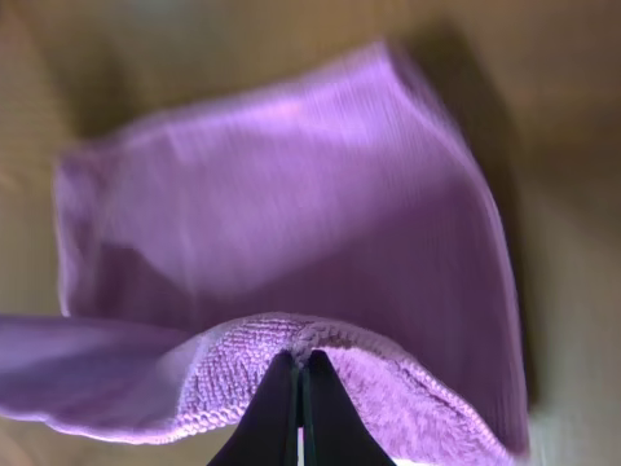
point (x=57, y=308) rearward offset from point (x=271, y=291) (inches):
4
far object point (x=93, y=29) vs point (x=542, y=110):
point (x=93, y=29)
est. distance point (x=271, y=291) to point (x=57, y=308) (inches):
8
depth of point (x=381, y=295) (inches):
7
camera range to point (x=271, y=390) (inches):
3
